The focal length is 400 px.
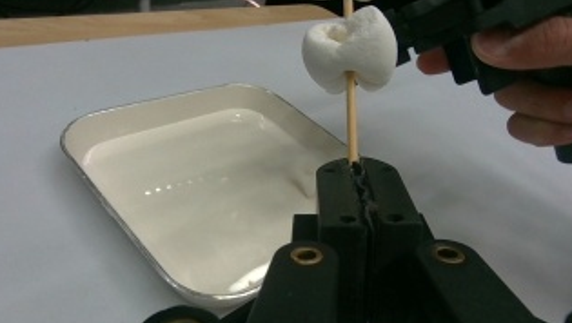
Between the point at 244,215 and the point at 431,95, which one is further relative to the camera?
the point at 431,95

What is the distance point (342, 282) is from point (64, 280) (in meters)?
0.148

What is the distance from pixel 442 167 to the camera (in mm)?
311

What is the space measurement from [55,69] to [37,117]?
6.1 centimetres

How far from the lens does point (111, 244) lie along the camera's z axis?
7.69 inches

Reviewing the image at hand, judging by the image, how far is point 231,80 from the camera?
34.8 cm

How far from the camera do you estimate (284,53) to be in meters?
0.415

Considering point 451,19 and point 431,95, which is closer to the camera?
point 451,19

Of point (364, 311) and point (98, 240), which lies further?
point (98, 240)

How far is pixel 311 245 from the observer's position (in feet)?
0.245

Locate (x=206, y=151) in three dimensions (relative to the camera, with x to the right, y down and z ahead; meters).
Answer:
(-0.052, -0.006, 0.263)

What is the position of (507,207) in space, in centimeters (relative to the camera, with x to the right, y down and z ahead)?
(16.9, 3.5, 28.7)

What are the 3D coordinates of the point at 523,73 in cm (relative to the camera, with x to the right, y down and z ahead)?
(11.7, -4.4, 18.7)

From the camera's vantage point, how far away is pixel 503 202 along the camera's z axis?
291 mm

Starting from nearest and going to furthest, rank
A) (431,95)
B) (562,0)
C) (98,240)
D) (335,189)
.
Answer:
(335,189), (562,0), (98,240), (431,95)

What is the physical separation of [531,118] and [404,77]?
0.839 feet

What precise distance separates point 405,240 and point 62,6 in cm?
206.5

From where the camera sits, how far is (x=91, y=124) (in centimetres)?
24.0

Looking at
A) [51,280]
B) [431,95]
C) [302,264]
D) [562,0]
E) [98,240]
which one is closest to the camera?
[302,264]

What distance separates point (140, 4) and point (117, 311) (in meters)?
1.660

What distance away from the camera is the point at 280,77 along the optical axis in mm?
373

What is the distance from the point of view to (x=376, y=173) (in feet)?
0.322

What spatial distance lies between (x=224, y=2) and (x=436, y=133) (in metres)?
2.088
